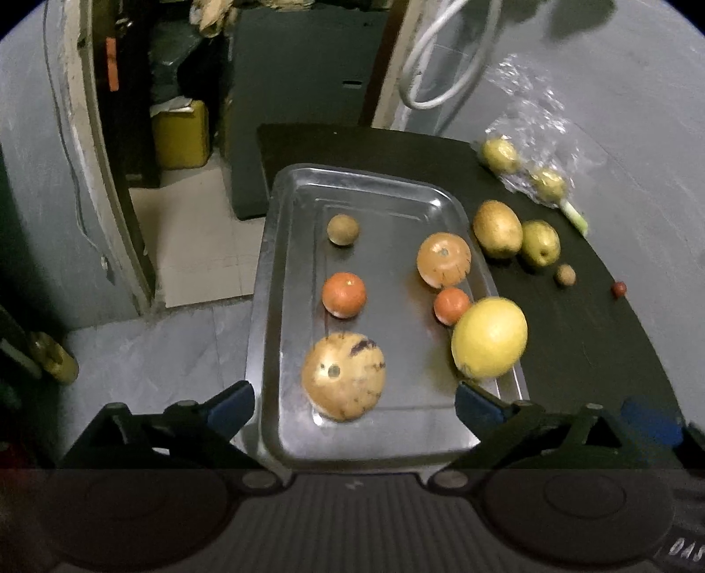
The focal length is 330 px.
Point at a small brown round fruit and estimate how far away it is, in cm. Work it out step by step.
Location: (343, 229)
Opposite edges: (328, 223), (357, 237)
Size in pixels = sqrt((357 - 328)**2 + (237 - 223)**2) = 32 px
Actual size ~ 2.7 cm
Distance from the camera = focal length * actual size / size in pixels = 330 * 2.7 / 32 = 27.8 cm
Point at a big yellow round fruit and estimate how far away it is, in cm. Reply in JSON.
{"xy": [488, 341], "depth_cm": 20.4}
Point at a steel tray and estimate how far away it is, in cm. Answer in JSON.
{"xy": [412, 426], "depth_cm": 20.7}
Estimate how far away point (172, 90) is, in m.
1.079
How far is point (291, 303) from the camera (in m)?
0.241
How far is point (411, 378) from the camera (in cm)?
22.9
